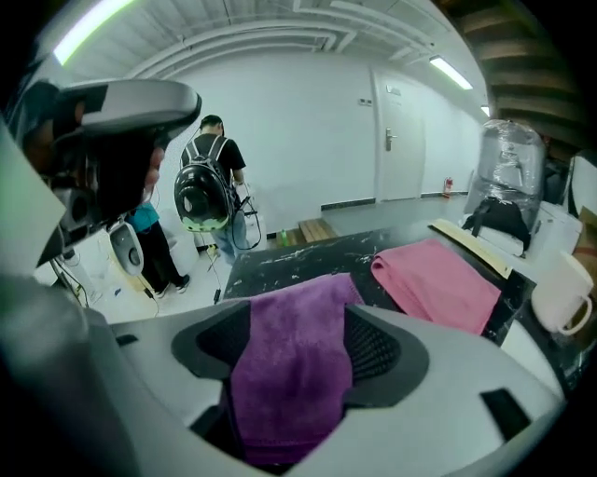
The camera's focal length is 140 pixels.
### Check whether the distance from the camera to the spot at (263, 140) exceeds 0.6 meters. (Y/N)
Y

